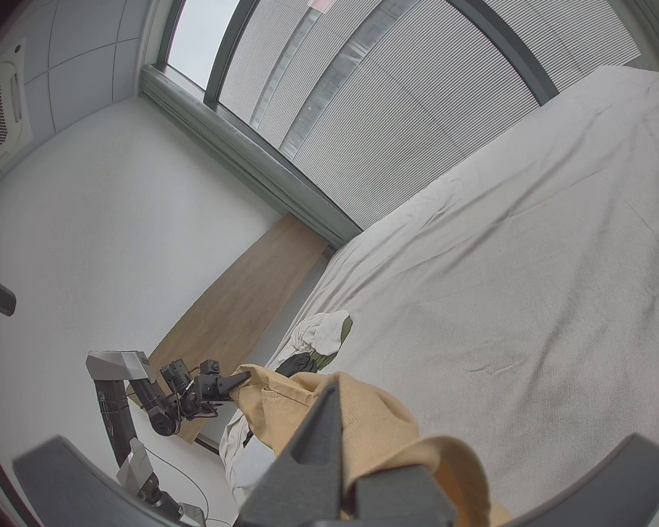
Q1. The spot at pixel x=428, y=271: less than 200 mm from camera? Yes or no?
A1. no

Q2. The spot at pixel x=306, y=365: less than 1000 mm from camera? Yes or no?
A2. yes

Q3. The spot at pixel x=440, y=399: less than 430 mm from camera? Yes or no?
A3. yes

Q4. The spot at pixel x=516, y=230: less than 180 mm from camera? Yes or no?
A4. no

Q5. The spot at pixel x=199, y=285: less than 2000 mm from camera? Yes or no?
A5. yes

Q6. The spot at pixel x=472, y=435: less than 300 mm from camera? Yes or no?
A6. yes

